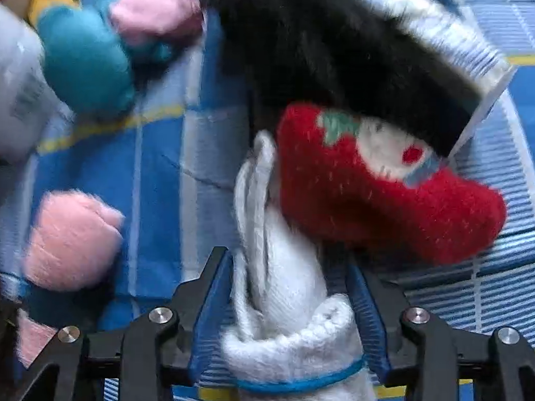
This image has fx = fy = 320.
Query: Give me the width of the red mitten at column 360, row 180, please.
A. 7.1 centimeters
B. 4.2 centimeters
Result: B. 4.2 centimeters
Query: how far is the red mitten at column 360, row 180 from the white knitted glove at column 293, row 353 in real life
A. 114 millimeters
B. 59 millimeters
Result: B. 59 millimeters
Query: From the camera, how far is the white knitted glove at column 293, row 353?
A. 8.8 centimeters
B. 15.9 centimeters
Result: A. 8.8 centimeters
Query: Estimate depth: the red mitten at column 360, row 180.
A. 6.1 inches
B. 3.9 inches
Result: B. 3.9 inches
